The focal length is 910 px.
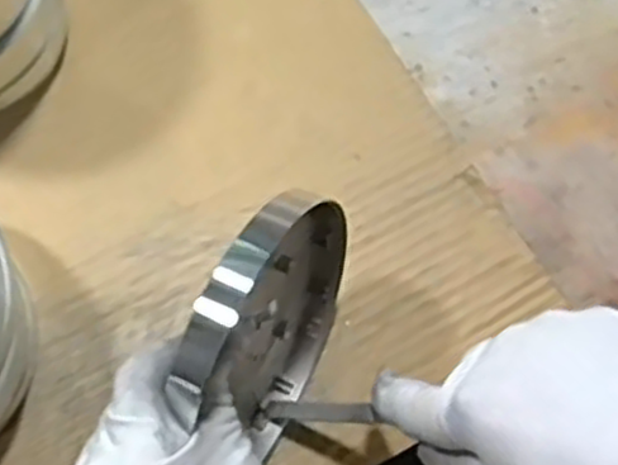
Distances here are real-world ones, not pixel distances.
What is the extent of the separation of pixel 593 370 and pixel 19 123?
1.037ft

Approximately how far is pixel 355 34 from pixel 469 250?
0.138 m

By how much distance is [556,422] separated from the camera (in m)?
0.303

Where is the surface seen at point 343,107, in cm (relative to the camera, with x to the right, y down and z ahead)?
(1.8, -6.7, 48.9)

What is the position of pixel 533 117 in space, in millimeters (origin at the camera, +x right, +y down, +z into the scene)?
(122, -63, 510)

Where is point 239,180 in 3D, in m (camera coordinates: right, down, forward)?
(-0.037, -0.027, 0.472)

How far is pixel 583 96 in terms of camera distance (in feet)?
1.697

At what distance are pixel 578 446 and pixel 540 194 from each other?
21.9cm

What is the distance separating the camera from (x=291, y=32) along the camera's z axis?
0.505 m

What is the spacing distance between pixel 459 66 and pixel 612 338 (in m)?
0.228

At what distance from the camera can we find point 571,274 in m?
0.478

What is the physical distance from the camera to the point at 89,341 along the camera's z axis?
17.33 inches

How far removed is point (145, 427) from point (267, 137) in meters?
0.209

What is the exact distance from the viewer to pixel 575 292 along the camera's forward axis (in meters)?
0.474

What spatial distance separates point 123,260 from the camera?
456 millimetres

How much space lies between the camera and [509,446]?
30.8 cm

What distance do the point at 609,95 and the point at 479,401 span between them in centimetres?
26.6

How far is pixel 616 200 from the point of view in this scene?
1.639 feet
